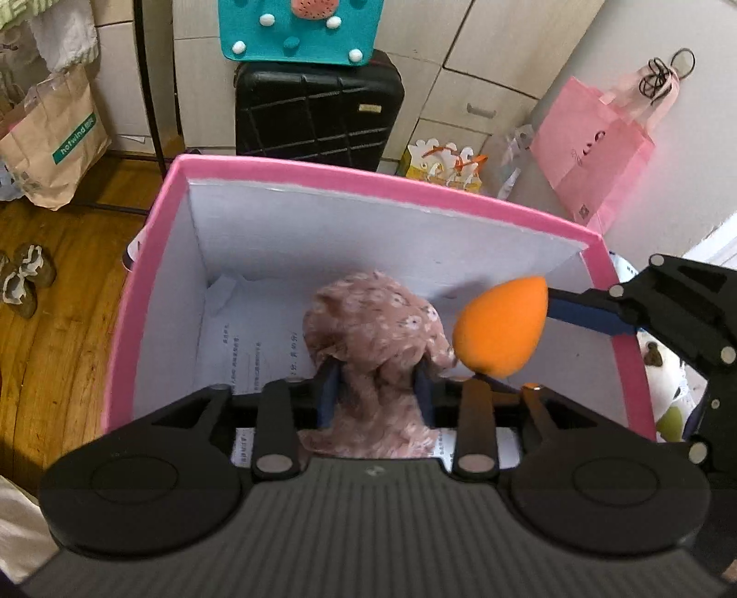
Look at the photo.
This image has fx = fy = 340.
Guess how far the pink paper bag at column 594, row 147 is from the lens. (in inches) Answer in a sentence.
Measured from the camera, the pink paper bag at column 594, row 147 is 23.2 inches away.
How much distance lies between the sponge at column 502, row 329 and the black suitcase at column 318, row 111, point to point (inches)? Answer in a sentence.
From the sponge at column 502, row 329 to the black suitcase at column 318, row 111 it is 24.5 inches.
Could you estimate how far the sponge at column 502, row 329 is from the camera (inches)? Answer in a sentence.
Looking through the camera, the sponge at column 502, row 329 is about 5.5 inches away.
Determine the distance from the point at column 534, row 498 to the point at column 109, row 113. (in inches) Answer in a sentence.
The point at column 109, row 113 lies at a distance from the point at column 534, row 498 of about 51.0 inches.
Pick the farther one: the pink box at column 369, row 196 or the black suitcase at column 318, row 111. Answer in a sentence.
As for the pink box at column 369, row 196 and the black suitcase at column 318, row 111, the farther away is the black suitcase.
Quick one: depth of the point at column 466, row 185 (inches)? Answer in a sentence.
The depth of the point at column 466, row 185 is 39.5 inches.
